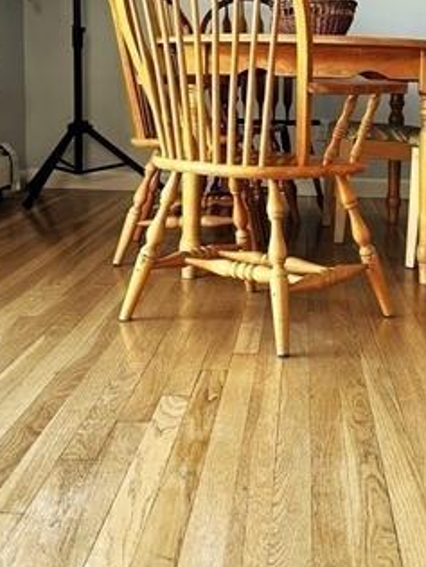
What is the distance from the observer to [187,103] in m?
1.90

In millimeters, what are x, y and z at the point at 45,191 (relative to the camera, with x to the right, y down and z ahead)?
(-845, -484, 4617)

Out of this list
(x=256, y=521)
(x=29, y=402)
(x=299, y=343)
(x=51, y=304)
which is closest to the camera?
(x=256, y=521)

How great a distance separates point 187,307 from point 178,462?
91 centimetres

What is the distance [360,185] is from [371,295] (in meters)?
2.32

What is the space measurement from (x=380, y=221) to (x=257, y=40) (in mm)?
1807

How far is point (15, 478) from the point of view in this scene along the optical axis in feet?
4.19

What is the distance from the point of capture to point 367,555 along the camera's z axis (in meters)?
1.04

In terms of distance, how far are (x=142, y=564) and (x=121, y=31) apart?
1.33 m

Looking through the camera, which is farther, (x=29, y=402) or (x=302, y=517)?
(x=29, y=402)

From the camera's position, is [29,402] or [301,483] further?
[29,402]

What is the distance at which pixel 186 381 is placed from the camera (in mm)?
1667

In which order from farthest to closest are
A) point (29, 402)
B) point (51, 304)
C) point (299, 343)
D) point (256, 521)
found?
point (51, 304) → point (299, 343) → point (29, 402) → point (256, 521)

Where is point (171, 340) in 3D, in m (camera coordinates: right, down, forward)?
(-0.08, 0.12, 1.93)

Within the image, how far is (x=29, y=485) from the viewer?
125 centimetres

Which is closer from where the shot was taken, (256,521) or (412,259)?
(256,521)

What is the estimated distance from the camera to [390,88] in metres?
2.49

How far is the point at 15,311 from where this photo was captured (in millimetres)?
2193

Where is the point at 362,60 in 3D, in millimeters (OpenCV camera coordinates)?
(399, -601, 2291)

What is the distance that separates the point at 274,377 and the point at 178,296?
26.6 inches

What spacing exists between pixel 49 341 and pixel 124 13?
736 millimetres

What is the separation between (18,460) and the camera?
4.38 feet

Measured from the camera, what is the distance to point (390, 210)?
11.8ft
